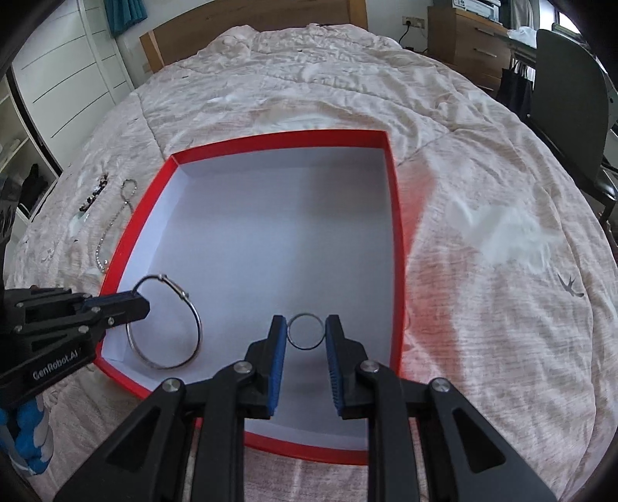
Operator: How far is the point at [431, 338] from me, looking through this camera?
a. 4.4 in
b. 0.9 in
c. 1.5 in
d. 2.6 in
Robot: a.
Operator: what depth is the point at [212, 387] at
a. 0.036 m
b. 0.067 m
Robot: b.
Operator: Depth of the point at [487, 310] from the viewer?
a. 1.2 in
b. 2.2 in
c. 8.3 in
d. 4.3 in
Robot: d.
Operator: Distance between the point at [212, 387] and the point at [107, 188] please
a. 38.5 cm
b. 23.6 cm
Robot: a.
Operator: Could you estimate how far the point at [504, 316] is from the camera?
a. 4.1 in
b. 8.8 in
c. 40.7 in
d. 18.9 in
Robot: a.
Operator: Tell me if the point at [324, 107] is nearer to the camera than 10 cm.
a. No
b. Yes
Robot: a.
